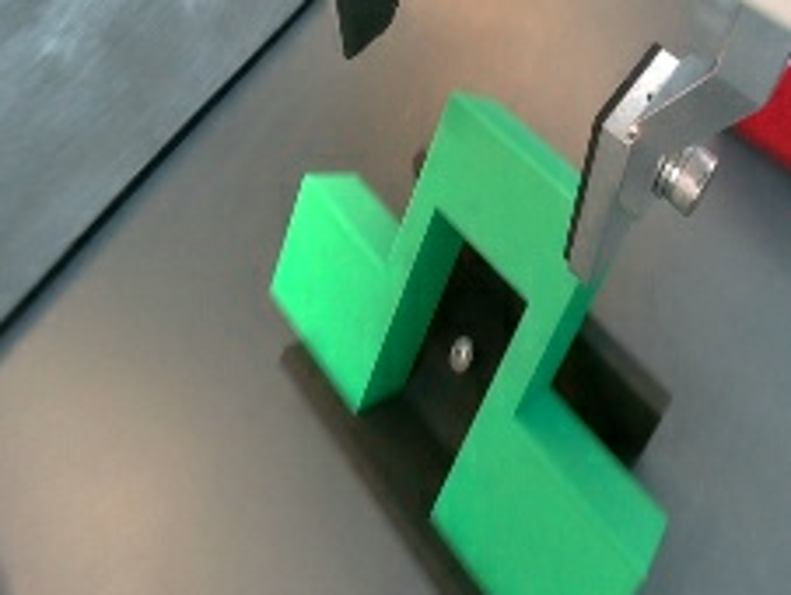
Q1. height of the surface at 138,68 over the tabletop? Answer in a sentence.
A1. Its height is 3.1 centimeters.

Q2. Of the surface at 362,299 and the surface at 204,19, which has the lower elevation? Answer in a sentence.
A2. The surface at 204,19 is lower.

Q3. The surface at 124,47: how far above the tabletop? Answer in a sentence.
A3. It's 3.8 centimeters up.

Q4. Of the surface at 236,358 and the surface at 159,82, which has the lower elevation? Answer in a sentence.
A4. The surface at 236,358 is lower.

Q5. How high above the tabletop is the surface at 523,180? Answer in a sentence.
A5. Its height is 9.1 centimeters.

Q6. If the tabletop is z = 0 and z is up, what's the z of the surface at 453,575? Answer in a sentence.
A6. It's 3.7 centimeters up.

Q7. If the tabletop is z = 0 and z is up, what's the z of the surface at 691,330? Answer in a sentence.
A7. It's 0.0 centimeters up.

